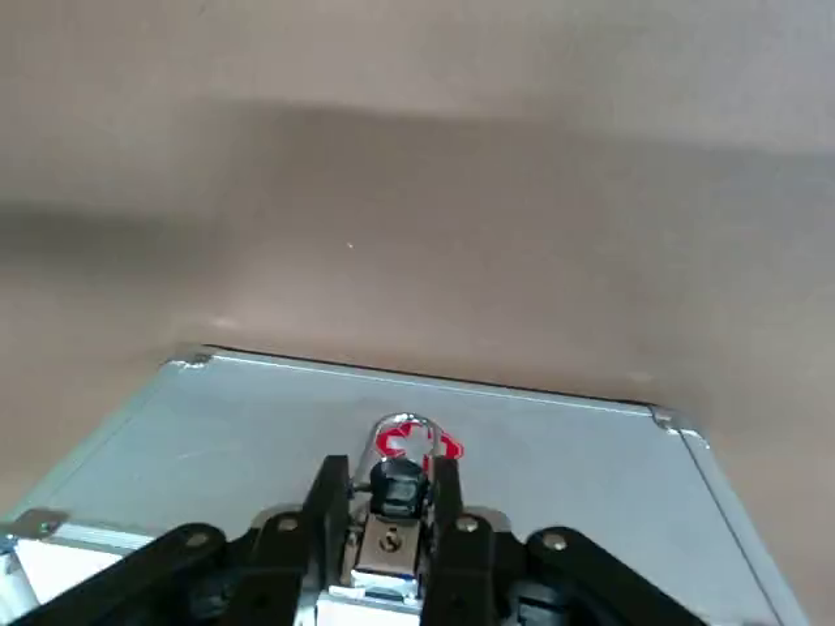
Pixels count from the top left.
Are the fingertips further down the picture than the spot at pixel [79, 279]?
yes
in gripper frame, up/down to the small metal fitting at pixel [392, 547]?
down by 0.7 cm
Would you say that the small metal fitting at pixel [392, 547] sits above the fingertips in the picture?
no
